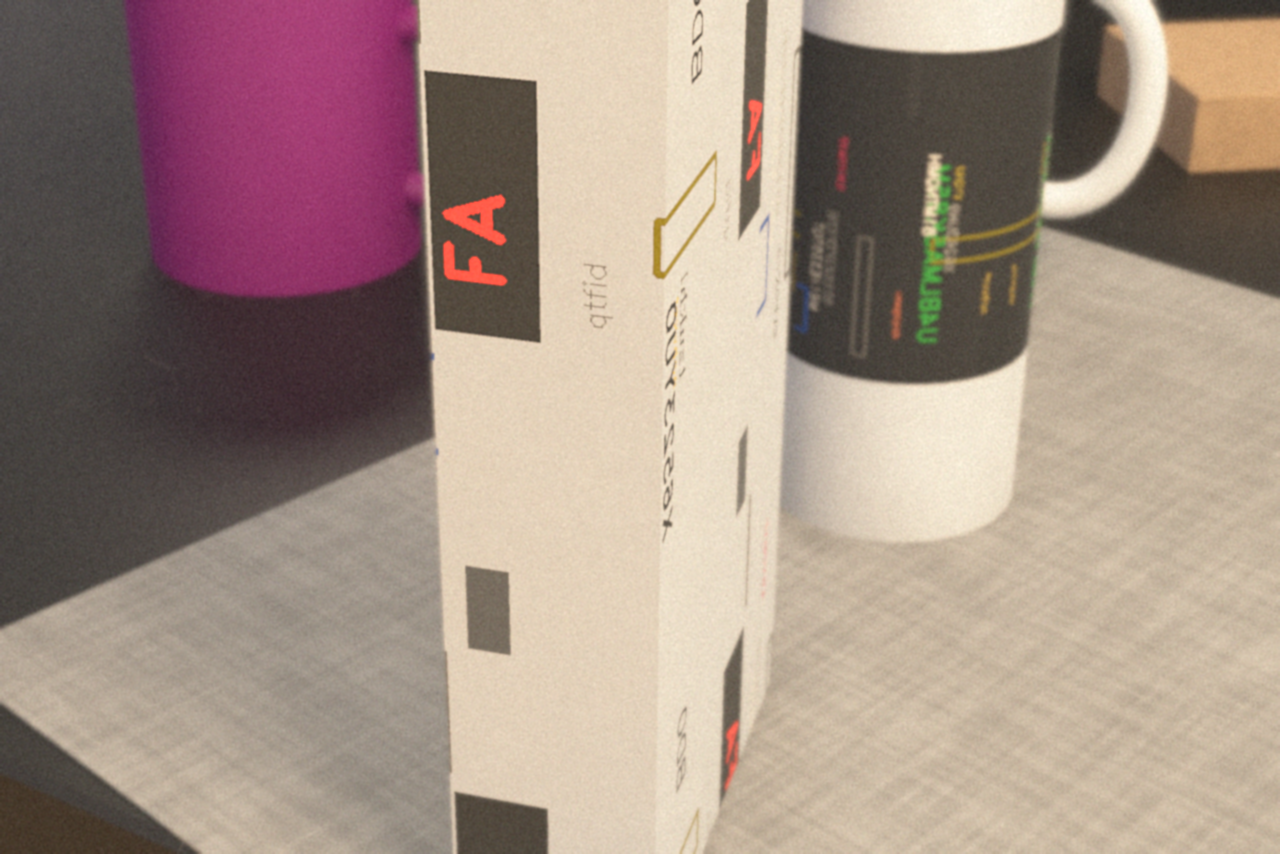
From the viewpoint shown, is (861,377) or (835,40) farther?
(861,377)

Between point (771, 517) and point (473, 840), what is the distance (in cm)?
9.1

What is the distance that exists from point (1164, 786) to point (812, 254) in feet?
0.444

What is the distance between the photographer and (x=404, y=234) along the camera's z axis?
599mm

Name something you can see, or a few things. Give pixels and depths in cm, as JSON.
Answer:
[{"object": "mug", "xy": [278, 140], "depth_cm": 56.0}]

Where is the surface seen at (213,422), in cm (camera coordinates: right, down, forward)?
(-10.9, -0.1, 51.0)

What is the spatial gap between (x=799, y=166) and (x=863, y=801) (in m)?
0.139

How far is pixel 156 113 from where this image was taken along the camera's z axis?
0.569 m

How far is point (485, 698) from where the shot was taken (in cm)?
31.4

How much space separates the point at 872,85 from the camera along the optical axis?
411mm

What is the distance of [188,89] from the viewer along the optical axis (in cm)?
55.7

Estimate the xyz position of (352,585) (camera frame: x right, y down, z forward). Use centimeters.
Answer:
(-6.3, 3.5, 43.9)

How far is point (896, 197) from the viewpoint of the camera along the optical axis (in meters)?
0.420

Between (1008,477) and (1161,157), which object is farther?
(1161,157)

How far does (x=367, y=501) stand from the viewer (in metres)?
0.473

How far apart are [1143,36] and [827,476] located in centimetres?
17.9

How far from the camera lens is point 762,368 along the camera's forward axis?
35.3 centimetres

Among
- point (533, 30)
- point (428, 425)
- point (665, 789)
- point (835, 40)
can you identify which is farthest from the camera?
point (428, 425)
